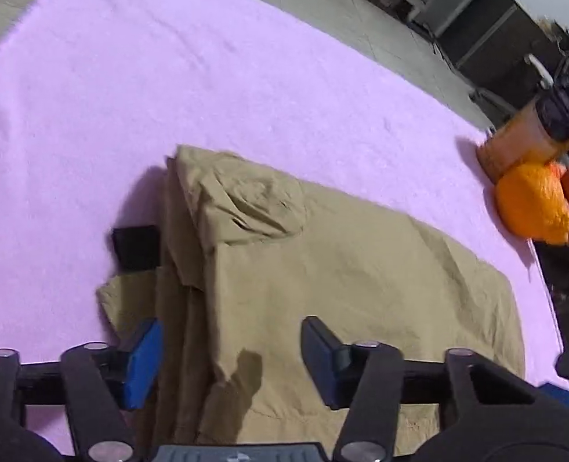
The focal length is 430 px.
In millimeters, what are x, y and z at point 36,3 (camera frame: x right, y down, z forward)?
(-197, -187, 274)

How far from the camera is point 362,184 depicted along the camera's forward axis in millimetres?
377

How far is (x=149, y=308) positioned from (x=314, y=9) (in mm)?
1725

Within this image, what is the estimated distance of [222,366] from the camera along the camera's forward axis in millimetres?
166

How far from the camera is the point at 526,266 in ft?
1.699

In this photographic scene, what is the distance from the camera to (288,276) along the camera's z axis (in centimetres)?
20.6

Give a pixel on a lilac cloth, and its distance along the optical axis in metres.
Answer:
[121,59], 0.294 metres

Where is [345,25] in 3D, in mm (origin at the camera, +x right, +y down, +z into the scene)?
(279, -883, 1711)

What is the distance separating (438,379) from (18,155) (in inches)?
9.15

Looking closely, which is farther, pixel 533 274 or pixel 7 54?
pixel 533 274

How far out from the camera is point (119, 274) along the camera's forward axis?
0.211m

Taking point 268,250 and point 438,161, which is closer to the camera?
point 268,250

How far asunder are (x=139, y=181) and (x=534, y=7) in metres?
3.012

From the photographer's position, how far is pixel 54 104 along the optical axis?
239 mm

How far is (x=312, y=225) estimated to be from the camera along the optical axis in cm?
22.7

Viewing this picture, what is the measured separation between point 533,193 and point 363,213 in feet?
1.200

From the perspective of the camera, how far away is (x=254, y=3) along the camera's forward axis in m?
0.468
